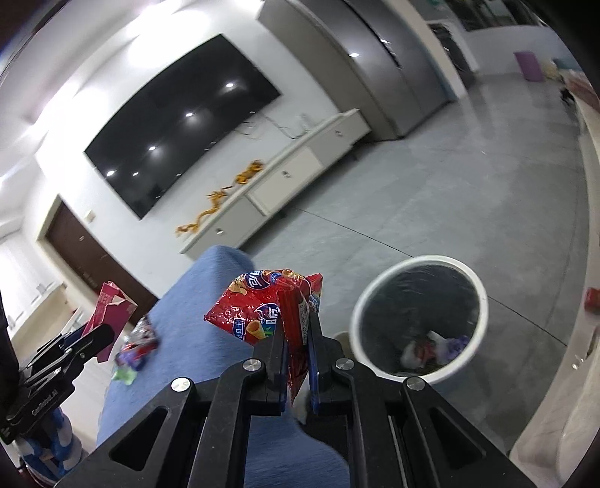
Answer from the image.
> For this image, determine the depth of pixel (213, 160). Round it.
Maybe 1.7m.
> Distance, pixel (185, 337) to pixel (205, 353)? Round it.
Best guess: 0.1m.
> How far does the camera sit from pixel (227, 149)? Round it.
1.7m from the camera.
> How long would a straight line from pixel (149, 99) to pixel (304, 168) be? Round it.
Roughly 1.4m.
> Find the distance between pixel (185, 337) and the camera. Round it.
Around 0.3m.
